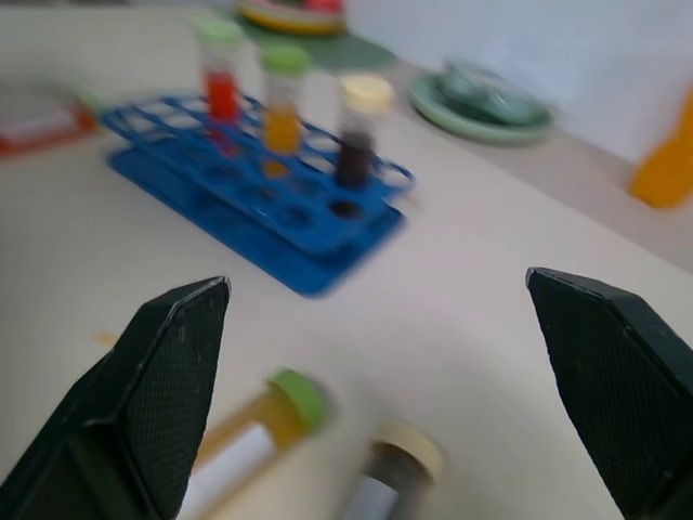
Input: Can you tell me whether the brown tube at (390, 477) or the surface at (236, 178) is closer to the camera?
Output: The brown tube at (390, 477).
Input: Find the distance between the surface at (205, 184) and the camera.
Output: Approx. 31.9 centimeters.
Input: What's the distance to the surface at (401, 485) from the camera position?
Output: Approx. 18.6 centimeters.
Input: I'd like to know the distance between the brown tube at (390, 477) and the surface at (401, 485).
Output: Approx. 0.6 centimeters.
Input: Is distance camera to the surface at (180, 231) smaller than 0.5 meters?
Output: Yes.
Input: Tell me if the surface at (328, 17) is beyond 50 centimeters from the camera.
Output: Yes.
